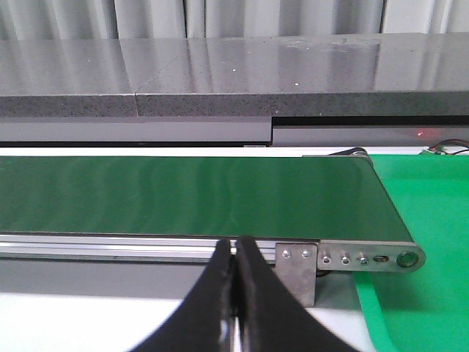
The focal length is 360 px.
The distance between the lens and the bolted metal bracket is 293 millimetres.
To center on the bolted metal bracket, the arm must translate right.
